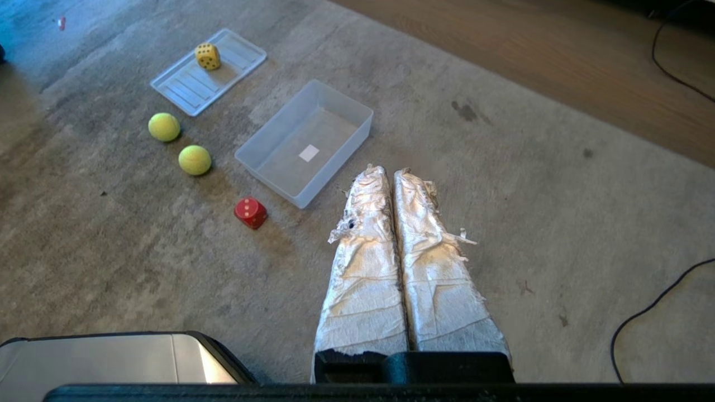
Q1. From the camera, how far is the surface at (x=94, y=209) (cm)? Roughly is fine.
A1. The camera sees the surface at (x=94, y=209) at a depth of 80cm.

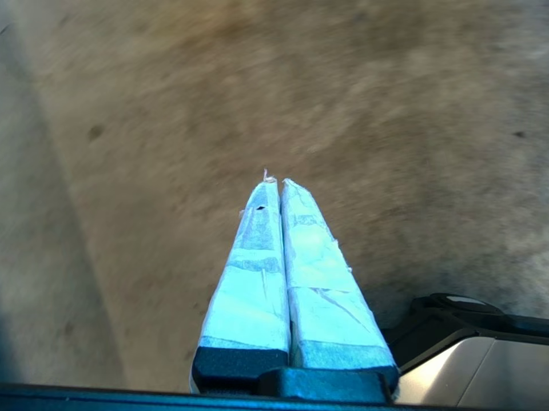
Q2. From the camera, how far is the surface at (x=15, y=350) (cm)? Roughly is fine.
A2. The camera sees the surface at (x=15, y=350) at a depth of 58cm.

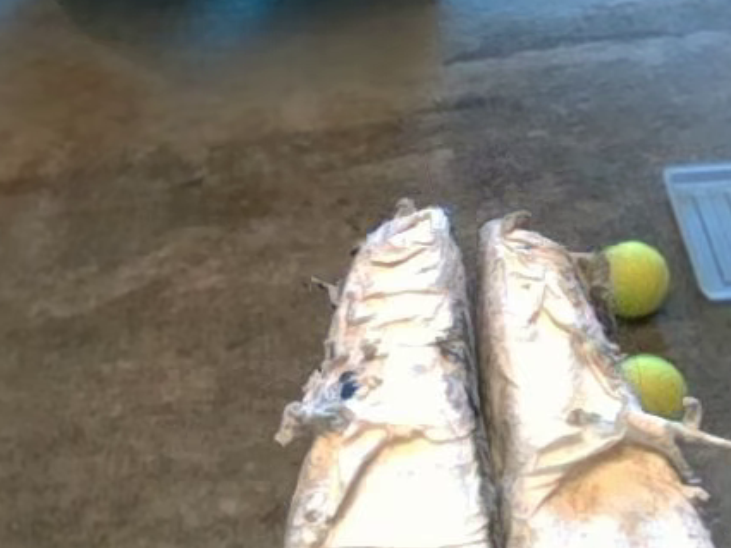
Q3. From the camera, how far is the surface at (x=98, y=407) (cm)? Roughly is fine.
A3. The camera sees the surface at (x=98, y=407) at a depth of 97cm.

